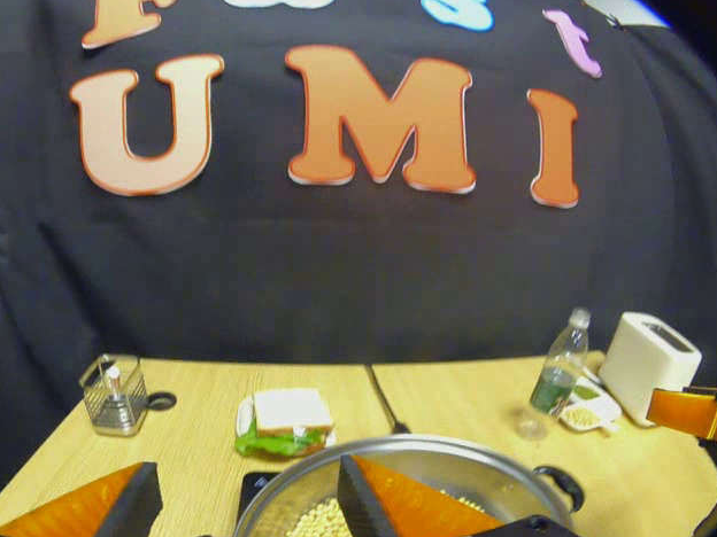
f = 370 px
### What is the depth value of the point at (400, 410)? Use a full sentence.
The camera sees the point at (400, 410) at a depth of 22.4 inches.

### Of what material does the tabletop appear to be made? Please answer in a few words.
Light-coloured wood

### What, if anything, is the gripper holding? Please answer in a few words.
Nothing that can be seen

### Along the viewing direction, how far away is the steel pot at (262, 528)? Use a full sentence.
From where the picture was taken, the steel pot at (262, 528) is about 8.1 inches away.

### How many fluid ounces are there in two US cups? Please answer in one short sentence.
Two US cups contain 16 US fluid ounces.

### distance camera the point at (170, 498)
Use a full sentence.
By my estimate, the point at (170, 498) is 12.1 inches from the camera.

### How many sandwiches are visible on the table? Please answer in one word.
One

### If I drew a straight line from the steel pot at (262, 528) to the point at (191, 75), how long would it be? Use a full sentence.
A string stretched from the steel pot at (262, 528) to the point at (191, 75) would measure 29.5 inches.

